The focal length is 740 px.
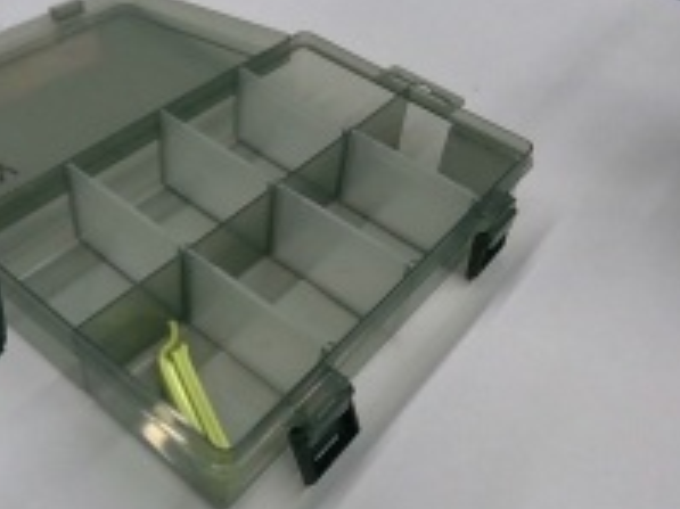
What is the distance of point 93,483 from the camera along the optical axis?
0.23 m

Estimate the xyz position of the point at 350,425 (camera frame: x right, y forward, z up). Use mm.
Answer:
(3, 250, -57)

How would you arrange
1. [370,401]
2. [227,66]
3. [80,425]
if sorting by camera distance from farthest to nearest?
[227,66], [370,401], [80,425]

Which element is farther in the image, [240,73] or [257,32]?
[257,32]

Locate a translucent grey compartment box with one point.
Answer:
[216, 227]

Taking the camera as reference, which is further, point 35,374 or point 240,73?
point 240,73

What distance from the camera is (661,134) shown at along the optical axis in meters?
0.42

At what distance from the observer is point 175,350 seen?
26.5 cm

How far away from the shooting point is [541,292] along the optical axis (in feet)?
1.05

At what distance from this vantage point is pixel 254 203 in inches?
10.89

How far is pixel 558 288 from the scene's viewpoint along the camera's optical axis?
32.3 centimetres

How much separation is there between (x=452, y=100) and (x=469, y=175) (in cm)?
3.6

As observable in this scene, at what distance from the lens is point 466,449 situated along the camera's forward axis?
26.3cm

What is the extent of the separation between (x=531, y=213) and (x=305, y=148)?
0.11m

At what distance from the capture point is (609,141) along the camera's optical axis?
1.331 ft

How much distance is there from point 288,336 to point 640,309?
16.3 centimetres

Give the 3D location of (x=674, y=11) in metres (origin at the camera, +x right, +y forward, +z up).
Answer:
(0.240, 0.533, 0.174)

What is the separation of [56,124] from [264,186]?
127 mm
